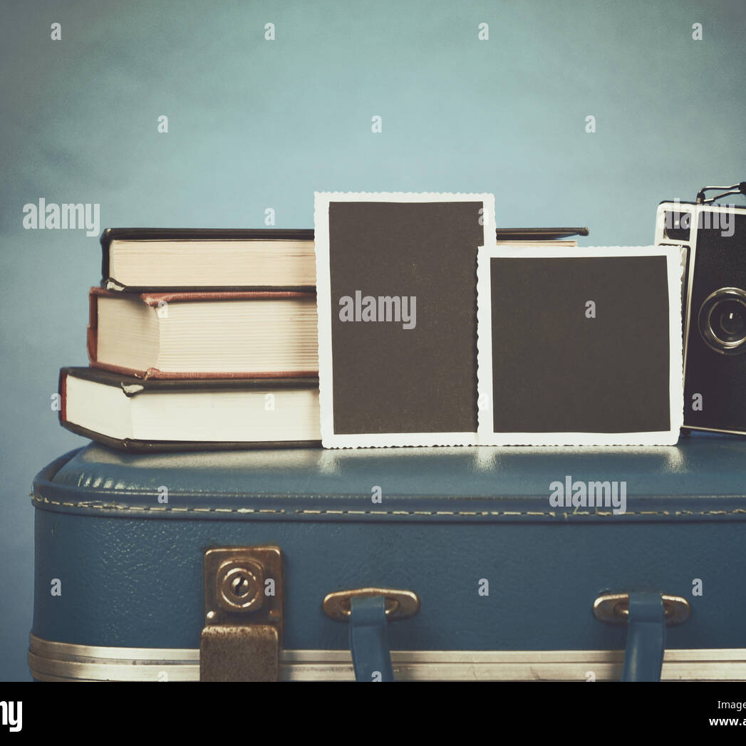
For a two-finger grasp, how wide is the metal suitcase latch at pixel (241,615)? A rough figure will do. Around 30 mm
Please estimate the real-world length of the hardcover book at pixel (238,258), taking its longest visible dimension. A rough figure will do. Around 206 mm
I'd like to know the distance between the camera lens at pixel (730,320) and the metal suitcase latch at pixel (241,615). A rough figure will do. Around 257 mm
